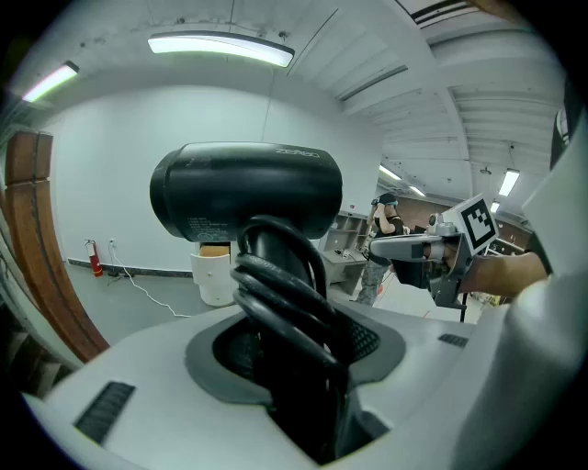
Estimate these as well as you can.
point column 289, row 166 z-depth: 0.09 meters
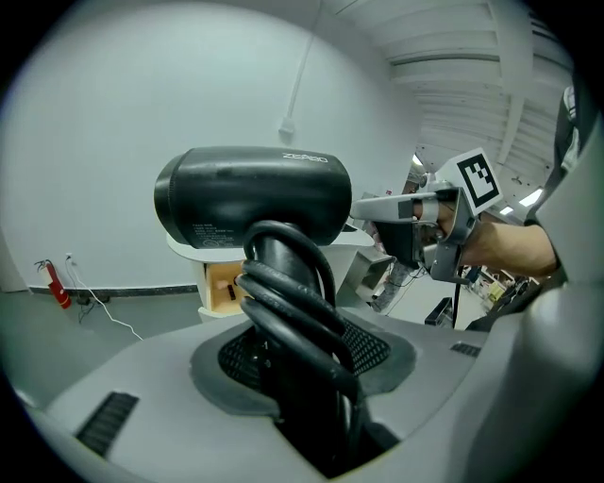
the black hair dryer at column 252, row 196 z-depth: 0.09 meters
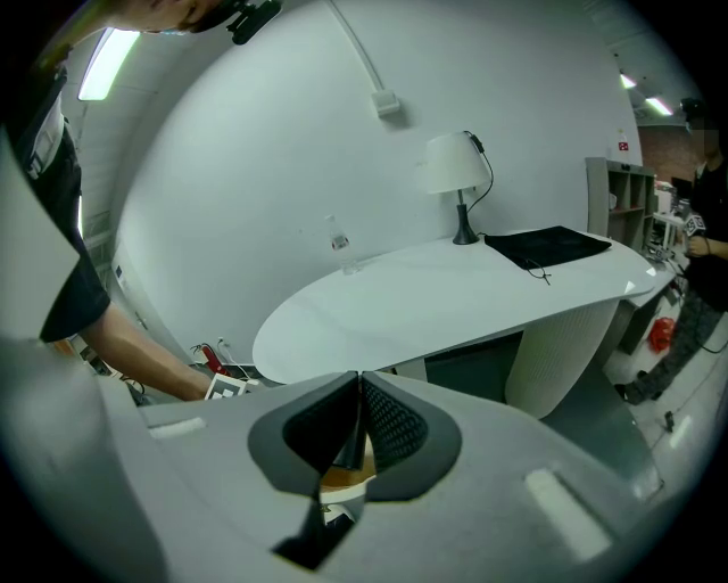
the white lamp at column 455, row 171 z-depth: 0.40 meters
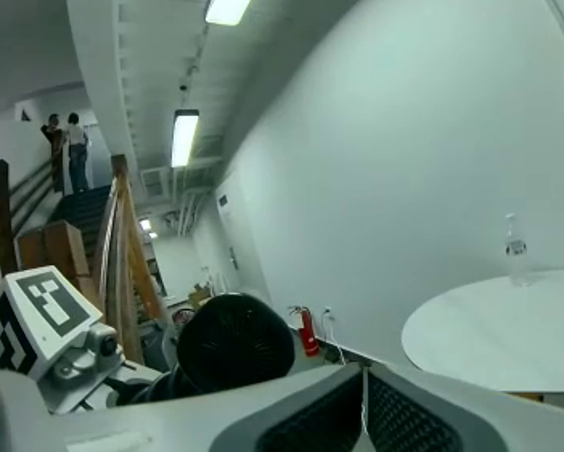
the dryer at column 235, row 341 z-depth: 0.14 meters
